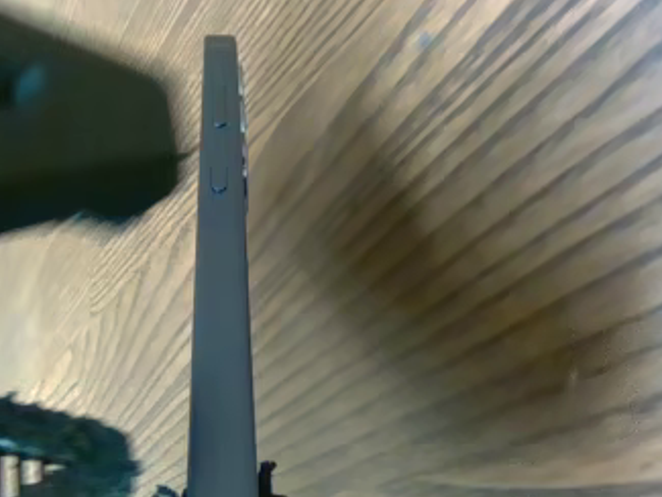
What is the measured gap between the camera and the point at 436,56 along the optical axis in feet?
0.566

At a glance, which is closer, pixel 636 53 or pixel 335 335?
pixel 636 53

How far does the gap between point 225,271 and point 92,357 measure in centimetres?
30.8

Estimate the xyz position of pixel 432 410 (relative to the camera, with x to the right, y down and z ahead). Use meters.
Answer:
(0.025, 0.040, 0.165)

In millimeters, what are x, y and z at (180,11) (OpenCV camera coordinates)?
(-69, -107, 298)

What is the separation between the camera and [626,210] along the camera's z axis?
132 millimetres

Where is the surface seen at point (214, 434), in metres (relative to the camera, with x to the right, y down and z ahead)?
(-0.014, 0.023, 0.079)

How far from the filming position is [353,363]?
19.0cm

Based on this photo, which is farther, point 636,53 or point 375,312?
point 375,312

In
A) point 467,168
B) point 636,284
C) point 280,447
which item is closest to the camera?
point 636,284

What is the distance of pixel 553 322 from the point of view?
0.466 ft

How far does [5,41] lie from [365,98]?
0.140m

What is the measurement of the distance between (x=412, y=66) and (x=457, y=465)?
0.101m

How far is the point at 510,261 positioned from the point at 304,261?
77 mm

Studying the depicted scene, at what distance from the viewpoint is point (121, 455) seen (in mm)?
138

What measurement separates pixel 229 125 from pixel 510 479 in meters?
0.096

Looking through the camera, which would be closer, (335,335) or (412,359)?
(412,359)

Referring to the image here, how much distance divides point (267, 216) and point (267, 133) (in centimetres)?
2.9

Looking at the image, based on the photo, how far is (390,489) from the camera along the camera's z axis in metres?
0.175

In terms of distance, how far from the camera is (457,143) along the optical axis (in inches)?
6.52

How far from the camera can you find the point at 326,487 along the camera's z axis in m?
0.196

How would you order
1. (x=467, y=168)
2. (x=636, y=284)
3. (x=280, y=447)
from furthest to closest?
(x=280, y=447) → (x=467, y=168) → (x=636, y=284)

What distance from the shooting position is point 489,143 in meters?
0.158
